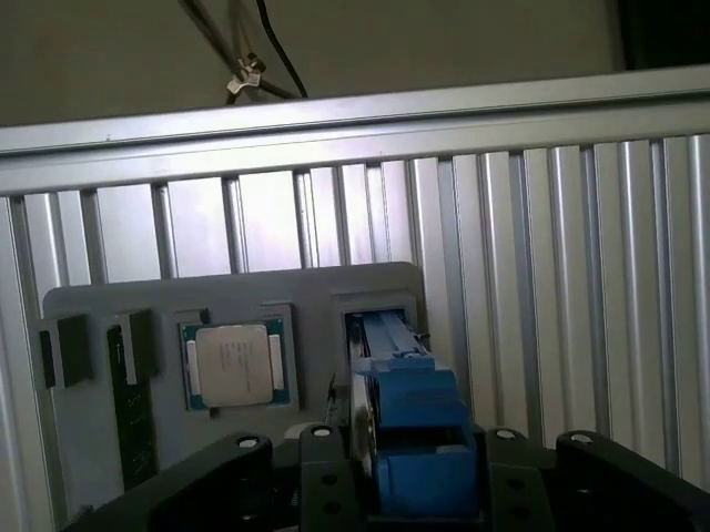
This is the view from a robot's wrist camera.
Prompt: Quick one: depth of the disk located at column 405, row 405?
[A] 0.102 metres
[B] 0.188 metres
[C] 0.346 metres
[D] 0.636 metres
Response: [A] 0.102 metres

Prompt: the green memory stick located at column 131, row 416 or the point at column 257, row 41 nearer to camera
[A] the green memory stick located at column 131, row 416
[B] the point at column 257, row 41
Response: [A] the green memory stick located at column 131, row 416

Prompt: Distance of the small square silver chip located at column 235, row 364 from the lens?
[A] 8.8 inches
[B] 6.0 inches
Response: [A] 8.8 inches

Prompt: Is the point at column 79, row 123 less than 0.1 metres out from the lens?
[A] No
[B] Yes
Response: [A] No

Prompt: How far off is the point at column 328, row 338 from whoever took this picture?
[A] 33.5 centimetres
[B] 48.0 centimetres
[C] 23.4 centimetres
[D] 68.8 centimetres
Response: [C] 23.4 centimetres

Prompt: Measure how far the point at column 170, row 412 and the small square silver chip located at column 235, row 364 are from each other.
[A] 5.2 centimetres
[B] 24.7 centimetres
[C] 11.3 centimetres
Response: [A] 5.2 centimetres

